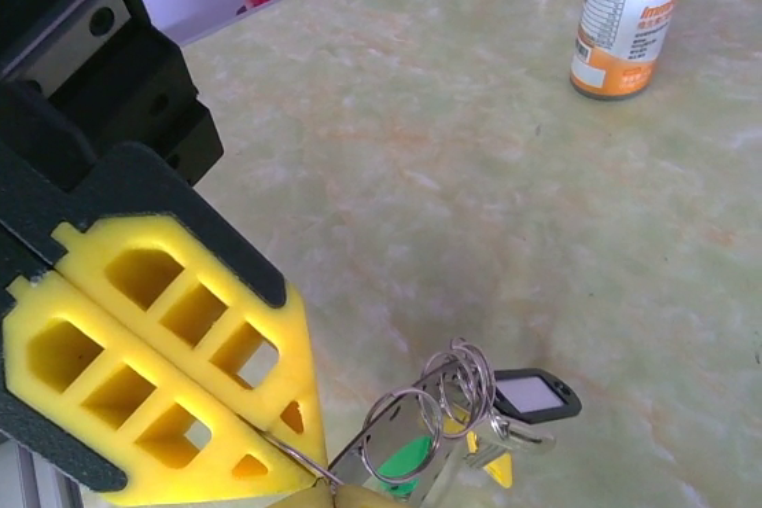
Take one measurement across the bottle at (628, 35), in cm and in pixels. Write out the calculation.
True size ≈ 5.1 cm
Edges: (580, 25), (662, 42)
Apparent size = √((662 − 580)² + (42 − 25)²) = 84 px
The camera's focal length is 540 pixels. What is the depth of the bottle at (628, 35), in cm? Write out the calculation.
Distance from the camera = focal length × true size ÷ apparent size = 540 × 5.1 ÷ 84 = 32.8 cm
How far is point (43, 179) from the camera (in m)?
0.087
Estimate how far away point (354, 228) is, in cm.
35.0
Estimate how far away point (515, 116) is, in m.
0.377
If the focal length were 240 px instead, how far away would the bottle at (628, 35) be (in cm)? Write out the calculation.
Distance from the camera = focal length × true size ÷ apparent size = 240 × 5.1 ÷ 84 = 14.6 cm
